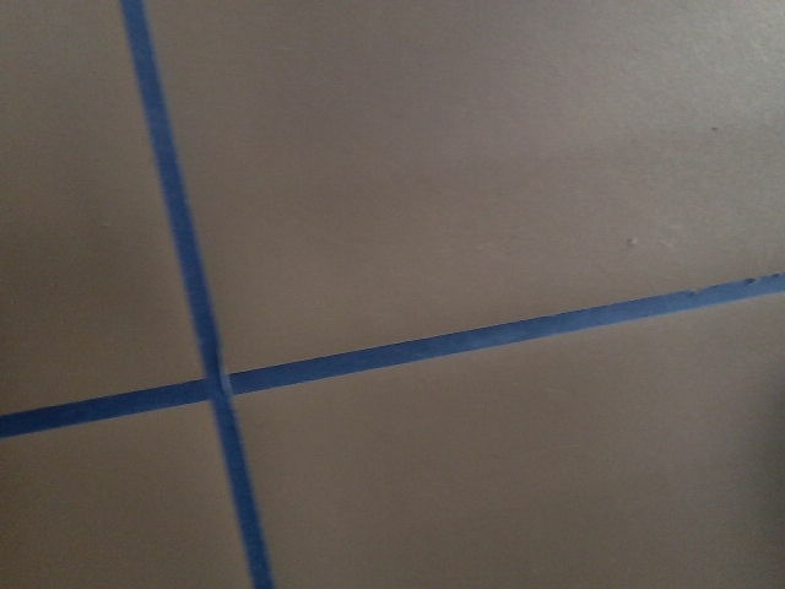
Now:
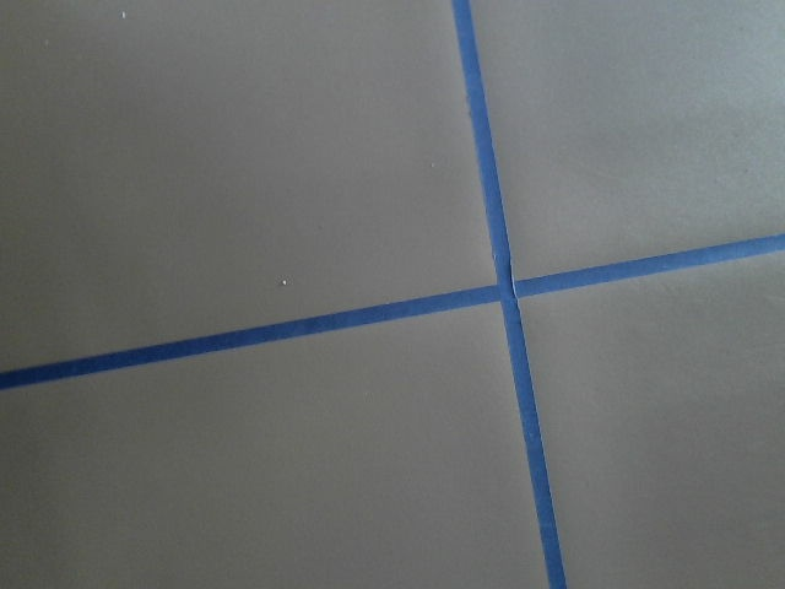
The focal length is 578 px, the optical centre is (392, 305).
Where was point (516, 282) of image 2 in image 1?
[229, 376]
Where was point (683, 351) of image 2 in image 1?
[442, 458]
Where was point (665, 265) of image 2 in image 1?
[417, 352]
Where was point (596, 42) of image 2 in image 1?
[325, 75]
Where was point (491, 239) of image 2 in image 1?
[194, 323]
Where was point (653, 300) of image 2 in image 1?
[403, 395]
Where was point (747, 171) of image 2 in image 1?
[514, 236]
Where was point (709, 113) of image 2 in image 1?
[467, 166]
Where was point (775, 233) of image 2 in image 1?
[550, 312]
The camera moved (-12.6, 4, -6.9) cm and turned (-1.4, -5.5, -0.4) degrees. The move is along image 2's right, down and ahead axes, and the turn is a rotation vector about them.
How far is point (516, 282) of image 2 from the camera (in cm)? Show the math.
In image 1: (229, 376)
Lens distortion: small
Without the rotation = (229, 376) rotated by (1.4, 5.5, 0.4) degrees = (287, 359)
Shift in x = 287 − 516 = -229 px
Pixels from centre = 287 − 392 = -105 px
Depth = (focal length × move right − pixels from centre × move ahead) / shift = (578 × (-12.6) − (-105) × (-6.9)) / (-229) = (-7282.8 − 724.5) / (-229) = -8007.3 / (-229) = 35.0 cm
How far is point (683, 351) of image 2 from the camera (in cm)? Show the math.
In image 1: (442, 458)
Lens distortion: small
Without the rotation = (442, 458) rotated by (1.4, 5.5, 0.4) degrees = (497, 445)
Shift in x = 497 − 683 = -186 px
Pixels from centre = 497 − 392 = 105 px
Depth = (focal length × move right − pixels from centre × move ahead) / shift = (578 × (-12.6) − 105 × (-6.9)) / (-186) = (-7282.8 − (-724.5)) / (-186) = -6558.3 / (-186) = 35.3 cm
